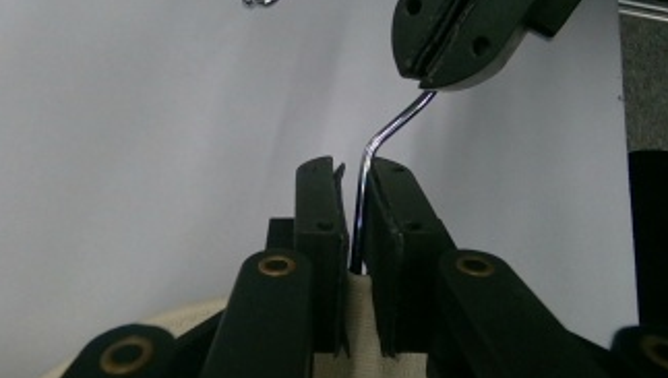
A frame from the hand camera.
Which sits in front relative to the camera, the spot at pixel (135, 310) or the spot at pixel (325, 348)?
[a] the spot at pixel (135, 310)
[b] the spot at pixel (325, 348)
b

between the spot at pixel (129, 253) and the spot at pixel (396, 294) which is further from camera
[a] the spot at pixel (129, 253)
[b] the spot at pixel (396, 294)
a

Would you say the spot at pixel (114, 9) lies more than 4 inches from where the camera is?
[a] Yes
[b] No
a

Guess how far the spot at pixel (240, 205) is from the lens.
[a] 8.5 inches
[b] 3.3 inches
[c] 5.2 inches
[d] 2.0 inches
c

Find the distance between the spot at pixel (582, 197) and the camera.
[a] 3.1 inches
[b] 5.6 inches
b

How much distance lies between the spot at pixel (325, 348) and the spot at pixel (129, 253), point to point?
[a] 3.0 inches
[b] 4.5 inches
a

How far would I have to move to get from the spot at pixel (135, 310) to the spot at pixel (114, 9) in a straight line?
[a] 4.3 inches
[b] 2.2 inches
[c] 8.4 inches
a

